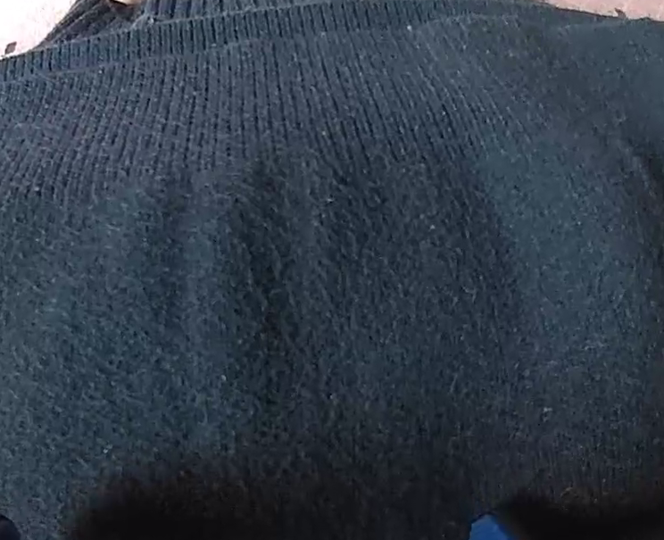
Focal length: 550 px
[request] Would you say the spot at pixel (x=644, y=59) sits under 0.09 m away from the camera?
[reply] No.
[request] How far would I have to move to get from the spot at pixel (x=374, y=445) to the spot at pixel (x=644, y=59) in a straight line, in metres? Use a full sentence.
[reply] Taking depth into account, the spot at pixel (x=374, y=445) and the spot at pixel (x=644, y=59) are 0.177 m apart.
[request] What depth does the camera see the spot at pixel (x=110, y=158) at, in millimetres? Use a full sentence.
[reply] Relative to the camera, the spot at pixel (x=110, y=158) sits at a depth of 136 mm.
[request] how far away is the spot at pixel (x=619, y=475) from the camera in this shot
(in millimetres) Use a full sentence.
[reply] In this image, the depth of the spot at pixel (x=619, y=475) is roughly 108 mm.
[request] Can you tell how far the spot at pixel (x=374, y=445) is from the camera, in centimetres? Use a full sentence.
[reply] The spot at pixel (x=374, y=445) lies at roughly 10.6 cm from the camera.
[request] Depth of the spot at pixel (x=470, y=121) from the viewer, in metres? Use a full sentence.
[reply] The spot at pixel (x=470, y=121) has a depth from the camera of 0.145 m.
